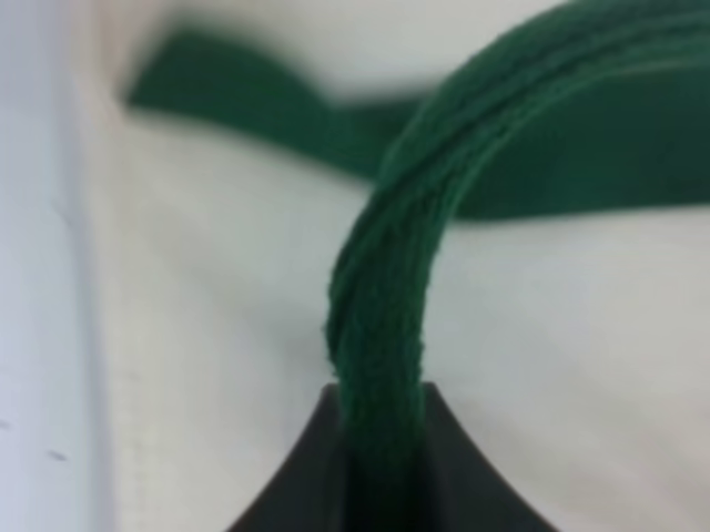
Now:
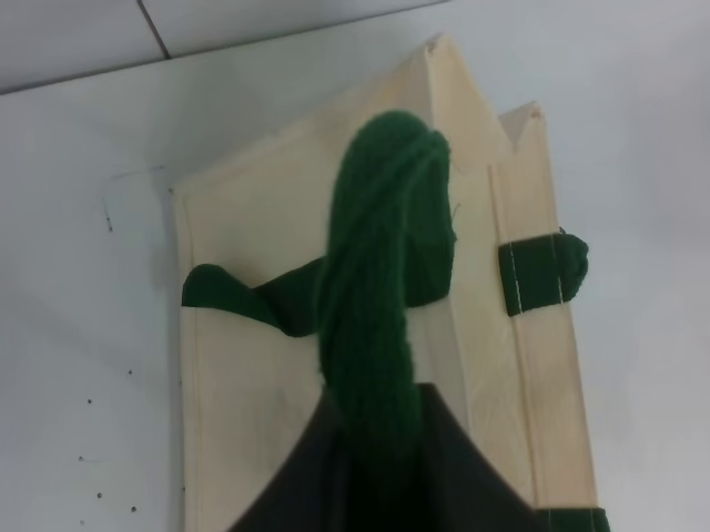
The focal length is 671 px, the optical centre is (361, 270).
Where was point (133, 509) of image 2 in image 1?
[51, 452]
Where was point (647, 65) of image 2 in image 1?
out of view
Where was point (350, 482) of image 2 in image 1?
on the gripper
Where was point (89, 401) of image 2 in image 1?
out of view
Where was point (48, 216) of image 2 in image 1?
out of view
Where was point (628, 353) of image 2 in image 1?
out of view
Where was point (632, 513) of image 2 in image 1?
out of view
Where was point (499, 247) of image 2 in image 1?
out of view
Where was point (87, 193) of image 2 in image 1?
out of view
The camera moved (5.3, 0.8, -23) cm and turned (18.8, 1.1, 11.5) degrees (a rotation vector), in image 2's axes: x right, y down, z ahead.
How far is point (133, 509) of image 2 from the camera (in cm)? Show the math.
Match in image 1: (51, 452)
Lens distortion: small
With the camera's turn undone = (51, 452) rotated by (-18.8, -1.1, -11.5) degrees = (52, 801)
Disparity in y = 801 - 509 = 292 px
Pixels from centre = 801 - 270 = 531 px
Depth = (focal length * move down - pixels from centre * move ahead) / disparity = (671 * 0.8 - 531 * (-23)) / 292 = (536.8 - (-12213)) / 292 = 12749.8 / 292 = 43.7 cm
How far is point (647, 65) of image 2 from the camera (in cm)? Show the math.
Match in image 1: out of view, so can't triangulate
Estimated depth ≈ 48.3 cm
